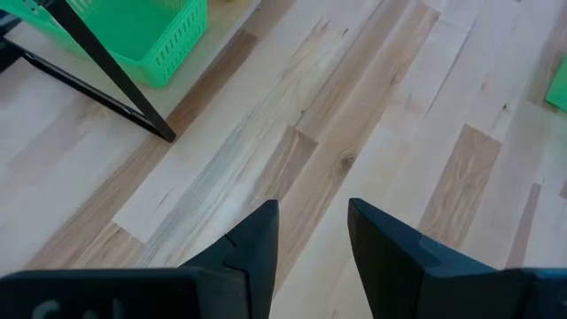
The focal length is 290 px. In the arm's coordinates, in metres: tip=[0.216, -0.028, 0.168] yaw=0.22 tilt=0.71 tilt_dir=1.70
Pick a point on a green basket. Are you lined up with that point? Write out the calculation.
Green basket: at (148, 31)
Spot straight below the gripper: (284, 248)
Offset right in the picture ≈ -0.157 m
Offset up in the picture ≈ 0.236 m
Picture right, in the arm's axes = (cos(yaw), sin(yaw)) = (cos(0.22), sin(0.22)) = (0.976, 0.218)
Picture up, in the arm's axes = (-sin(yaw), cos(yaw)) = (-0.218, 0.976)
Move = offset right × picture right + offset up × picture up = -0.157 × (0.976, 0.218) + 0.236 × (-0.218, 0.976) = (-0.205, 0.196) m
Goal = tip + move = (0.216, -0.028) + (-0.205, 0.196) = (0.011, 0.168) m
Distance to move = √((-0.205)² + 0.196²) = 0.284 m
Lined up (within 0.02 m)? 0.284 ≥ 0.02, so no
